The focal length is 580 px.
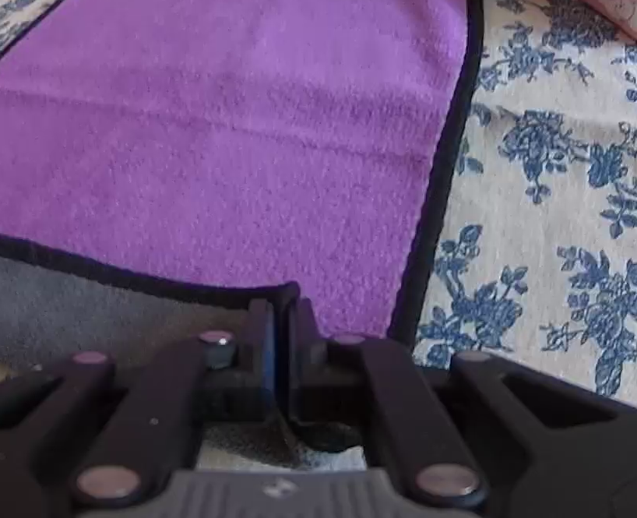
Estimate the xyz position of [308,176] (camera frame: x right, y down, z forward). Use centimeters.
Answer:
(-0.4, -3.4, 23.3)

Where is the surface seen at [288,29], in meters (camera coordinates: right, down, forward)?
(-0.016, -0.124, 0.295)

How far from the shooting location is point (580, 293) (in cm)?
19.5

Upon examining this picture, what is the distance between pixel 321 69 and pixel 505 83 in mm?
92

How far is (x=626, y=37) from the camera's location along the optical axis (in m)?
0.28

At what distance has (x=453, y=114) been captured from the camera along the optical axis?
0.24 m

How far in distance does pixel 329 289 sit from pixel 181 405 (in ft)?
0.43

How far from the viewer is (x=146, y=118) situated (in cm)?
26.3

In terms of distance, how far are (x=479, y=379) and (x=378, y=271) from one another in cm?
12.2

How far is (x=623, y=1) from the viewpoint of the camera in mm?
264

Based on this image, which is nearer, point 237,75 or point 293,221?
point 293,221

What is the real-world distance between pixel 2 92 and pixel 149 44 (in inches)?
3.65

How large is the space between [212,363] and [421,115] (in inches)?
7.04

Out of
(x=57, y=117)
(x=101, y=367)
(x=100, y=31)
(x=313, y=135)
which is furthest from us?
(x=100, y=31)

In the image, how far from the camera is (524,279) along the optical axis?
20.2 cm

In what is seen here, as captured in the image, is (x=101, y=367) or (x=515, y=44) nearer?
(x=101, y=367)

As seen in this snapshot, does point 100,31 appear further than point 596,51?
Yes

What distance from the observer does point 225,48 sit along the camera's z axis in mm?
289

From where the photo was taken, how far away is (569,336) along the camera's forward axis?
0.19 meters

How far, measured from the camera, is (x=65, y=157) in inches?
9.97

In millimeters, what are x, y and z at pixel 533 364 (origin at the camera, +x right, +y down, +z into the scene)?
(72, 37, 183)

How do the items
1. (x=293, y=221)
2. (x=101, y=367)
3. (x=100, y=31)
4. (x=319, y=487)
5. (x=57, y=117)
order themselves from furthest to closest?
(x=100, y=31) → (x=57, y=117) → (x=293, y=221) → (x=101, y=367) → (x=319, y=487)

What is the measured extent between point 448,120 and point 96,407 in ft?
0.66
